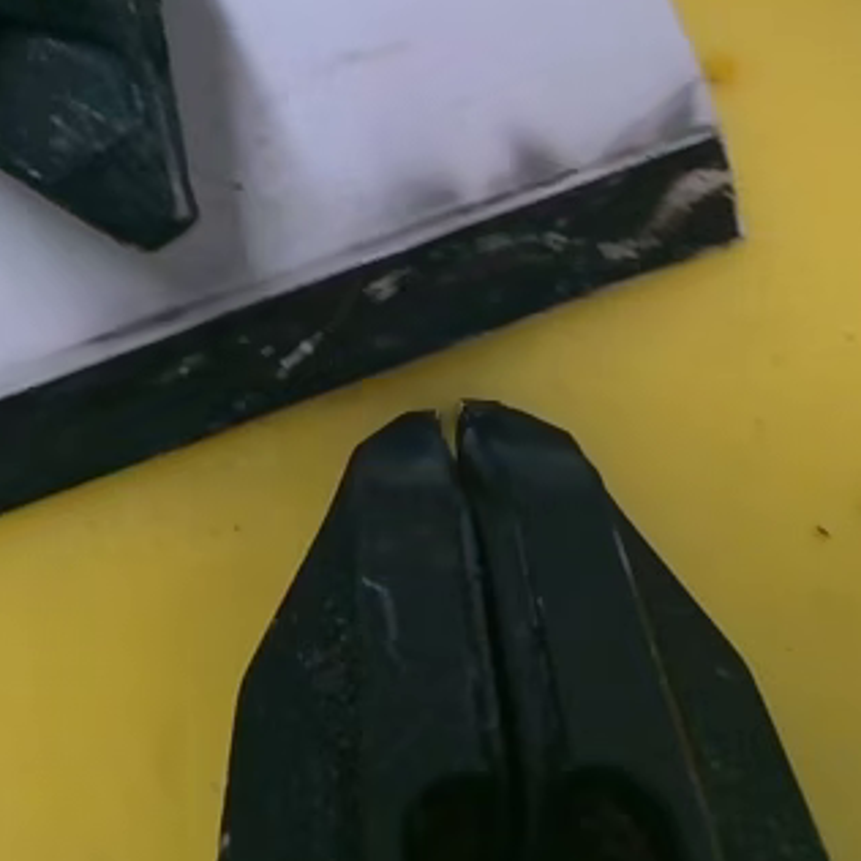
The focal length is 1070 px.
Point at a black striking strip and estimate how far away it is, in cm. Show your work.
Pixel: (243, 363)
Edges: (296, 291), (332, 388)
Apparent span = sqrt((332 - 296)^2 + (388 - 291)^2) = 103 px
True span ≈ 1.0 cm
Depth = focal length * true span / apparent span = 1070 * 1.0 / 103 = 10.4 cm
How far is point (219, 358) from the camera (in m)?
0.10
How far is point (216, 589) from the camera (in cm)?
9.7
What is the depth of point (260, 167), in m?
0.10
